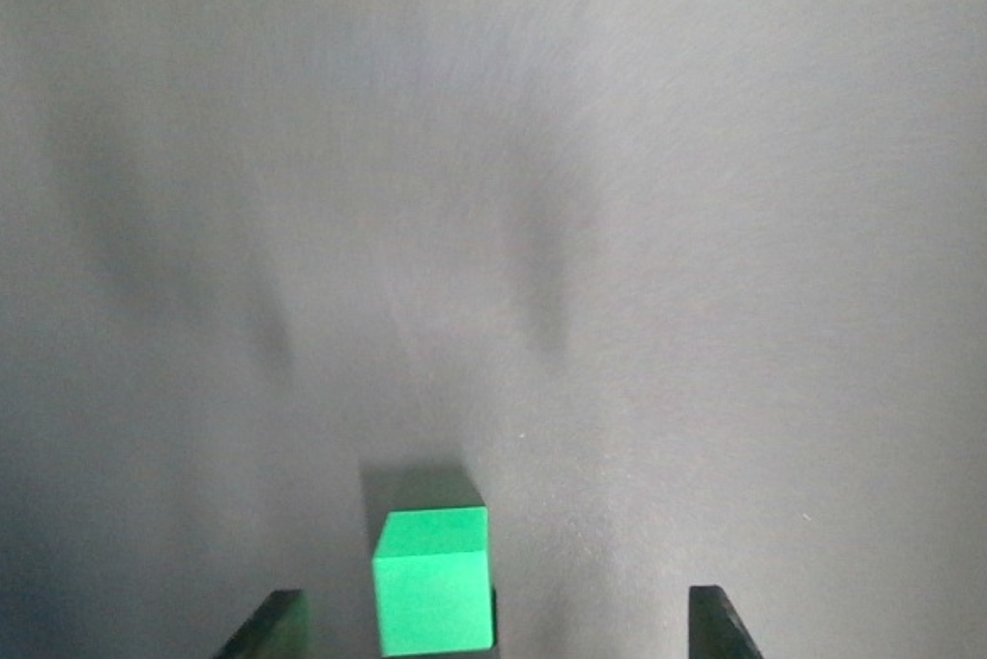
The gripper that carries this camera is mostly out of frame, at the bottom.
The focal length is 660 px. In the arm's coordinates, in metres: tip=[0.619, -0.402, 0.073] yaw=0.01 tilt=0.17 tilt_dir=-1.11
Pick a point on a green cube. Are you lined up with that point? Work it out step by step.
Green cube: at (432, 558)
Going straight down, the gripper lands at: (498, 503)
Error right in the picture ≈ -0.020 m
Error up in the picture ≈ 0.002 m
Picture right, in the arm's axes = (cos(yaw), sin(yaw)) = (cos(0.01), sin(0.01)) = (1.000, 0.010)
Picture up, in the arm's axes = (-sin(yaw), cos(yaw)) = (-0.010, 1.000)
Move = error right × picture right + error up × picture up = -0.020 × (1.000, 0.010) + 0.002 × (-0.010, 1.000) = (-0.020, 0.002) m
New position = tip + move = (0.619, -0.402) + (-0.020, 0.002) = (0.599, -0.400) m
Length of the move = √((-0.020)² + 0.002²) = 0.02010 m
Lined up (within 0.02 m)? 0.02010 ≥ 0.02, so no
